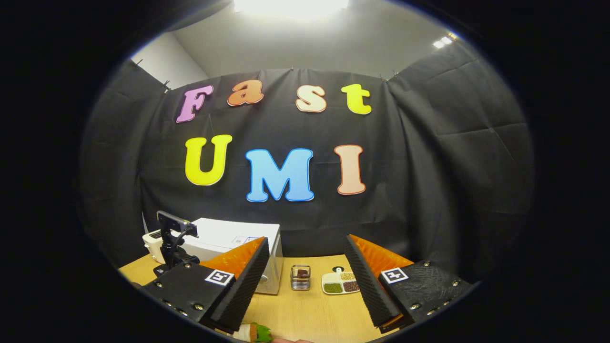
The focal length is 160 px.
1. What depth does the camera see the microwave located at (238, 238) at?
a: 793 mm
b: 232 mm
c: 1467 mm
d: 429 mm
d: 429 mm
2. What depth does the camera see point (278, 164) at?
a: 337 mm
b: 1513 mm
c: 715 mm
c: 715 mm
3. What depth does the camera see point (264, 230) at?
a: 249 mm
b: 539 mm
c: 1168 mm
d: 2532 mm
b: 539 mm
